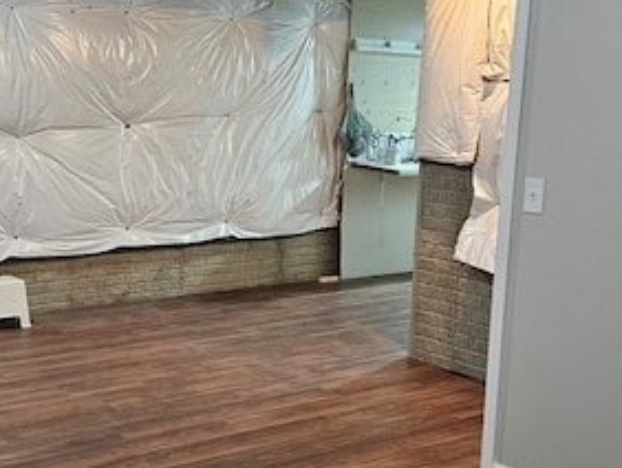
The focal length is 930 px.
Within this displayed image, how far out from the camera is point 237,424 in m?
3.78

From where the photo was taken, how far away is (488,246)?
4.40 meters

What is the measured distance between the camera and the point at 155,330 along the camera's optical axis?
17.3 feet

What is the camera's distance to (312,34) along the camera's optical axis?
6.52 meters

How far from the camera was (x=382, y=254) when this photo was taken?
7.08 metres

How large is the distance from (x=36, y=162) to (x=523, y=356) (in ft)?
10.7

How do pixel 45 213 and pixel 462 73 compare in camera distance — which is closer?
pixel 462 73

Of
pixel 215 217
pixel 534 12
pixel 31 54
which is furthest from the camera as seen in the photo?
pixel 215 217

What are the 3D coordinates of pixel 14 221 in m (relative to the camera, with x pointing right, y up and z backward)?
(-1.75, 0.07, -5.31)

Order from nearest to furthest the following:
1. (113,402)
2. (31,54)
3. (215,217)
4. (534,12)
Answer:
(534,12) < (113,402) < (31,54) < (215,217)

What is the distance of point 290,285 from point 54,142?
204 centimetres

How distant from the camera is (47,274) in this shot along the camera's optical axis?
5.56 meters

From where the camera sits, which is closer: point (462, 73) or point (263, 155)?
point (462, 73)

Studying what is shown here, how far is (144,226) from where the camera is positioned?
5904 mm

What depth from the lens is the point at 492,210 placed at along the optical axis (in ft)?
14.6

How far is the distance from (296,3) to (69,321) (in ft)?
8.77

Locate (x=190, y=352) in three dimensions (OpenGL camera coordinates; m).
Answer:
(-0.64, -0.63, -4.84)

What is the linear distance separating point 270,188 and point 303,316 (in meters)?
1.12

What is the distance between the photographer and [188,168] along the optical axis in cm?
605

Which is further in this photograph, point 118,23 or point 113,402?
point 118,23

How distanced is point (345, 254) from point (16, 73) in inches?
109

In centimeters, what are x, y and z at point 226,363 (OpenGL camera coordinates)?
(-43, -66, -466)

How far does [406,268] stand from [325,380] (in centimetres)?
292
